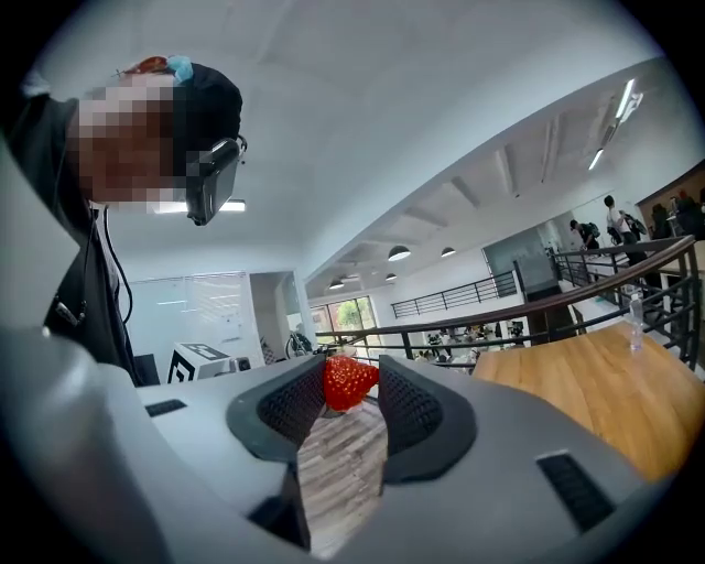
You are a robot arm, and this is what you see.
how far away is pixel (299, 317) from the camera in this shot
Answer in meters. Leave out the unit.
3.317
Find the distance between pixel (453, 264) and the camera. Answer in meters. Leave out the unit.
6.092
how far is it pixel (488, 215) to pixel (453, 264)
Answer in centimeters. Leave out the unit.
230.2
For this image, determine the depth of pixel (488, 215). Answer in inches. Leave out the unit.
183.9
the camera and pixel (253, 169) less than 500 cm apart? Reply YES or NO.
YES
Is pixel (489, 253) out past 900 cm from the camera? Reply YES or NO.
NO
